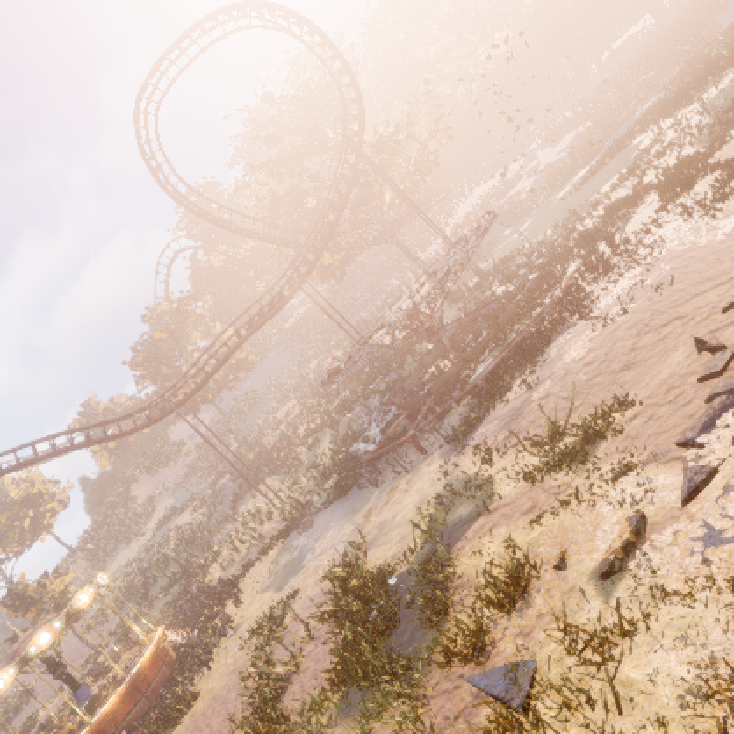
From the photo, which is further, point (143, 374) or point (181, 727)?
point (143, 374)

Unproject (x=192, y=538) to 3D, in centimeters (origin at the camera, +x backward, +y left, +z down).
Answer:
(-4164, 1359, 1332)

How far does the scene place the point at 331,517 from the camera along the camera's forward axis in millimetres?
22696

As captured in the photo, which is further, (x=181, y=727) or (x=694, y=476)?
(x=181, y=727)

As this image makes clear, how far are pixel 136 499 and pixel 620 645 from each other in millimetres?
69204

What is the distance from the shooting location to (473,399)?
19.5m

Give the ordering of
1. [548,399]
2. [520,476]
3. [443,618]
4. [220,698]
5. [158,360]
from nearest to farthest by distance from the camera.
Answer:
[443,618] → [520,476] → [548,399] → [220,698] → [158,360]

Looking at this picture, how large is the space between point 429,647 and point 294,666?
5229 millimetres

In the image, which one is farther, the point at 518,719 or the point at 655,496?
the point at 655,496

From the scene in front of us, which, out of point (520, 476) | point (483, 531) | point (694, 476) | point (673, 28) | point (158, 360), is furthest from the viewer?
point (673, 28)

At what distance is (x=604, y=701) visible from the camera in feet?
19.0

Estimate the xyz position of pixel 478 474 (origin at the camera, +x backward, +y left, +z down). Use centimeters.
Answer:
(-1386, -265, 267)

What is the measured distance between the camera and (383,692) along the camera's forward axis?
30.6 feet

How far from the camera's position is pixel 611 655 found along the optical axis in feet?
21.1

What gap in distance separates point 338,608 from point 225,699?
4.68 m

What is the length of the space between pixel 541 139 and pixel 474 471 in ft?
194

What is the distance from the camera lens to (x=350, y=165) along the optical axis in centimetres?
3371

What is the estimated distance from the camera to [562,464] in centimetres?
1161

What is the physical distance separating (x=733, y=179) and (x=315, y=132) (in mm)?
28812

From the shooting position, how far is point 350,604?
43.4ft

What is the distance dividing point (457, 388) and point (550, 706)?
16135mm

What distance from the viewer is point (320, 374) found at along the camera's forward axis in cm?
5204

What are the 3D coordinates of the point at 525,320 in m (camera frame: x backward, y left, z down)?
(-18.82, -5.02, -1.43)
